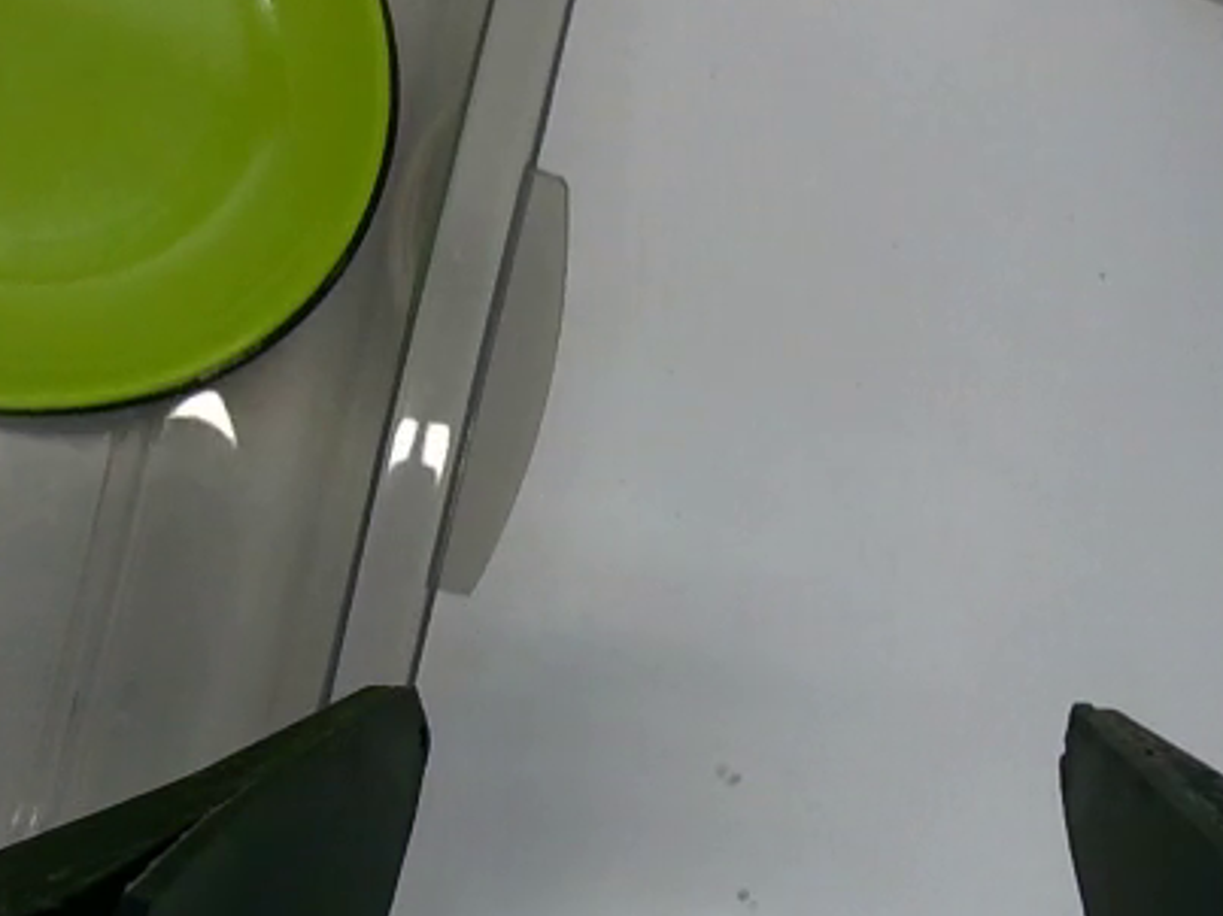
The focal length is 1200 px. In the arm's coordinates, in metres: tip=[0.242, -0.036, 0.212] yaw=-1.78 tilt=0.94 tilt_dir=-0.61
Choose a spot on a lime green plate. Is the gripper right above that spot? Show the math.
Lime green plate: pixel (104, 62)
Spot straight below the gripper: (419, 613)
Gap right in the picture ≈ -0.074 m
Gap up in the picture ≈ 0.132 m
Picture right, in the arm's axes = (cos(yaw), sin(yaw)) = (cos(-1.78), sin(-1.78)) = (-0.208, -0.978)
Picture up, in the arm's axes = (-sin(yaw), cos(yaw)) = (0.978, -0.208)
Move = gap right × picture right + gap up × picture up = -0.074 × (-0.208, -0.978) + 0.132 × (0.978, -0.208) = (0.144, 0.045) m
Target = tip + move = (0.242, -0.036) + (0.144, 0.045) = (0.386, 0.009) m
Length of the move = √(0.144² + 0.045²) = 0.151 m
Lined up (within 0.02 m)? 0.151 ≥ 0.02, so no
